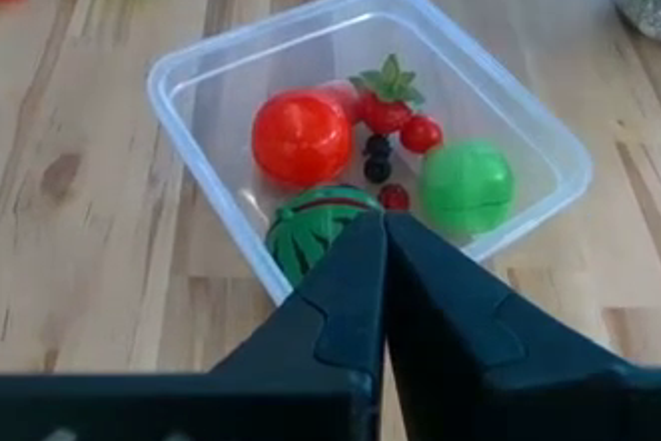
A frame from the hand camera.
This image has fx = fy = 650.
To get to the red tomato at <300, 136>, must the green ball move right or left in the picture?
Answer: left
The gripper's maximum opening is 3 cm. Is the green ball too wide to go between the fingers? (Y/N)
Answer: Y
